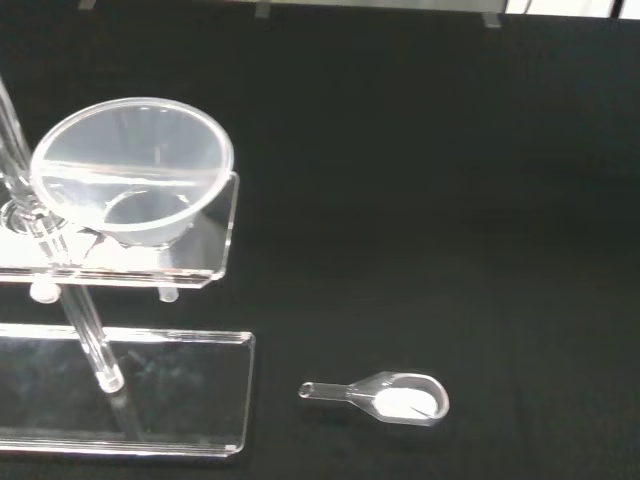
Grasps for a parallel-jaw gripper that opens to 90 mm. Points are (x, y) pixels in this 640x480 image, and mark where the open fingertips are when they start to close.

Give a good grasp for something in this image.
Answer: [[391, 420], [403, 367]]

